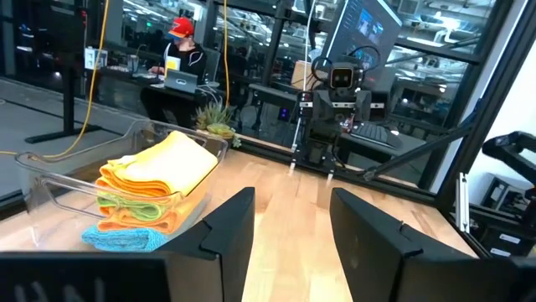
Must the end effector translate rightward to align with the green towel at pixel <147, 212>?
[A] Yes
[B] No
[B]
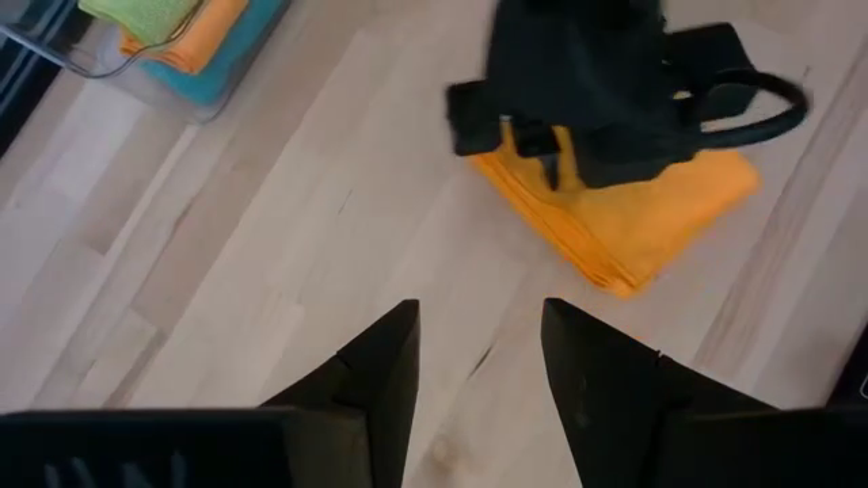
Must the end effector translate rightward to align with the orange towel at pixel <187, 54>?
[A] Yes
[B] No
[B]
